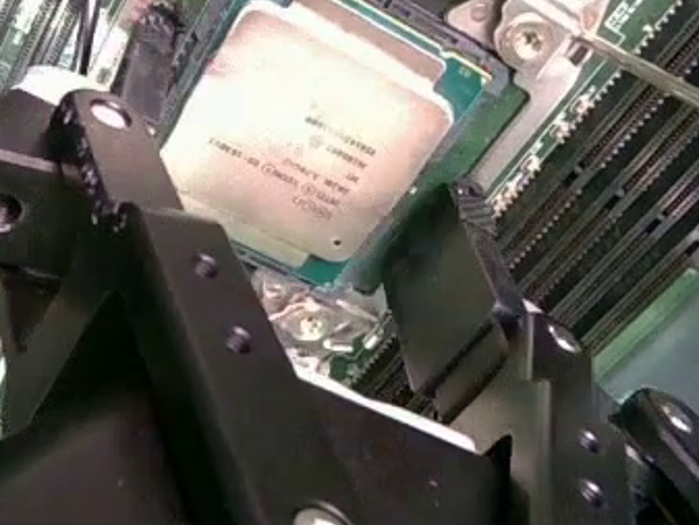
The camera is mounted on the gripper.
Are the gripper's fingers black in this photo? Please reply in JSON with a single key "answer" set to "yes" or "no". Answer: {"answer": "yes"}
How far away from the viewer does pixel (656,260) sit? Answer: Approx. 6.8 inches.
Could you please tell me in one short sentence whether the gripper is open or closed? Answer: The gripper is open.
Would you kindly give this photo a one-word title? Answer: Electronics
